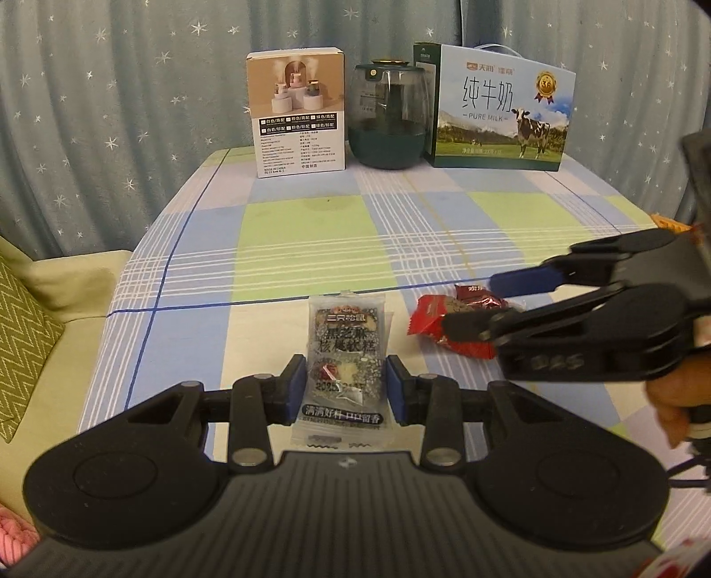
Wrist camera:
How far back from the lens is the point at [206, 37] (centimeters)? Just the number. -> 47.4
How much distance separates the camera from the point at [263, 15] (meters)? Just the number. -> 0.471
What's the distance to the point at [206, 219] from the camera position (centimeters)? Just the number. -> 38.0
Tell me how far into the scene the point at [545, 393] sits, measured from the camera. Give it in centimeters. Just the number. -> 20.1
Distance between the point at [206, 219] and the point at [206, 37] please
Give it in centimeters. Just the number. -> 42.1
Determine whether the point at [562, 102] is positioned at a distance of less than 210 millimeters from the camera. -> No
